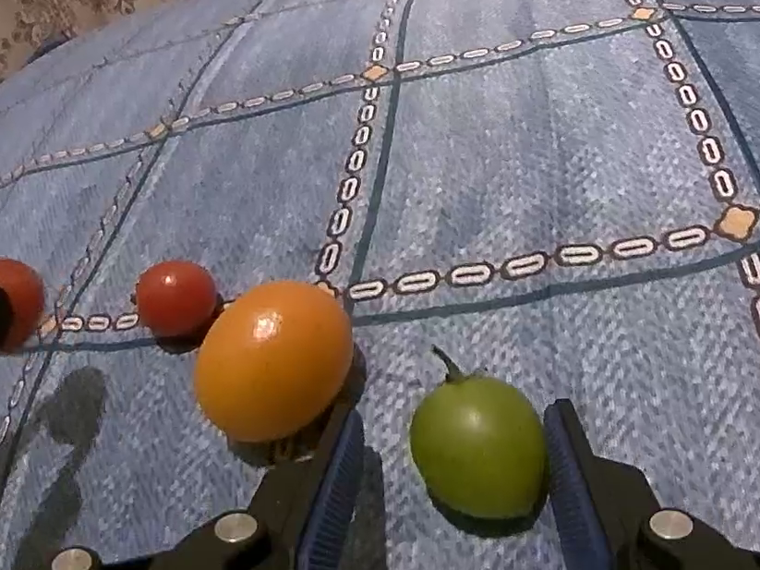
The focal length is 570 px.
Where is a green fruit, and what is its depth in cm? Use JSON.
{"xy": [476, 432], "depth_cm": 10.9}
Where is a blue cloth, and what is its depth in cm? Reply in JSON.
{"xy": [676, 170], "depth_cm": 16.9}
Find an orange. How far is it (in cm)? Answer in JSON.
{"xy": [275, 357], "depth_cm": 12.6}
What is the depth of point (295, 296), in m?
0.136
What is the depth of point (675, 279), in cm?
14.4
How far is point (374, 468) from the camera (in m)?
0.131
